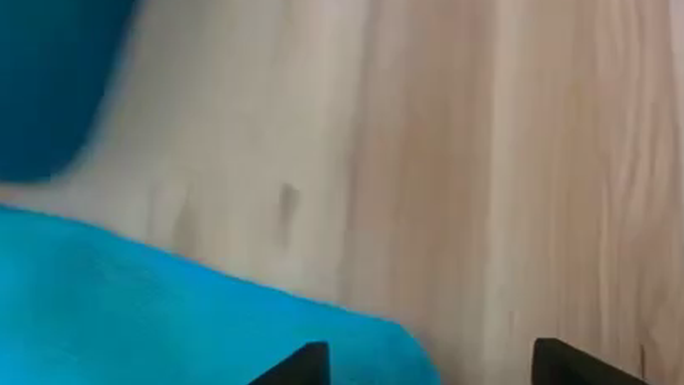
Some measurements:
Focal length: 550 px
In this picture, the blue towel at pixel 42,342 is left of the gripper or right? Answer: Left
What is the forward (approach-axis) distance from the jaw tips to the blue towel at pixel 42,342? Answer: 19 millimeters
